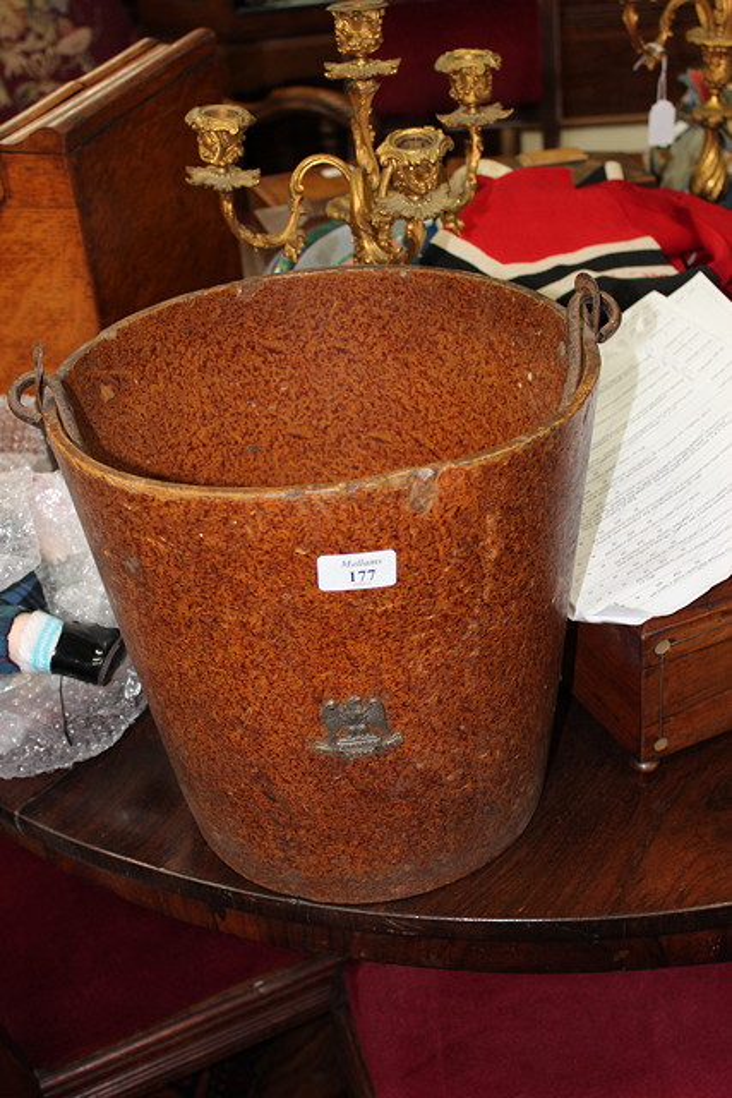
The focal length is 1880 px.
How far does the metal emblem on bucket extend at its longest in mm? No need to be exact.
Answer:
Around 42 millimetres, longest side.
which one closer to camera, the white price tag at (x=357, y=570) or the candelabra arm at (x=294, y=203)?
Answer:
It's the white price tag.
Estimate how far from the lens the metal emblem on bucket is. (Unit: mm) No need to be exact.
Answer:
Its depth is about 970 millimetres.
